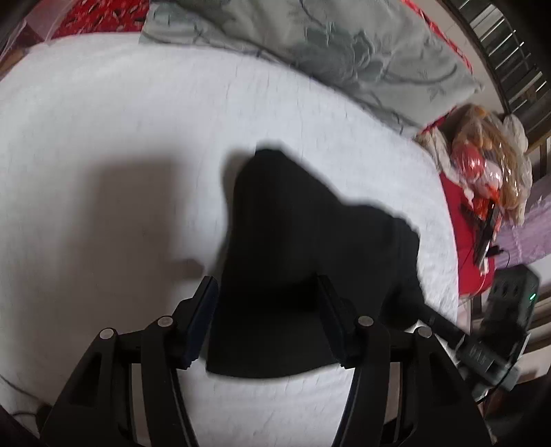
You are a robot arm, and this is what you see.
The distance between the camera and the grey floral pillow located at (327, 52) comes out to 249 millimeters.
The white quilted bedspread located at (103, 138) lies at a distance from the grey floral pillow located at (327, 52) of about 340 millimeters.
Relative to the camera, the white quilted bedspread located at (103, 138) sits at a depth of 132 millimeters.
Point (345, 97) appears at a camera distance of 332 millimeters.
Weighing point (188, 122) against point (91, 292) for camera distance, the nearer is point (91, 292).
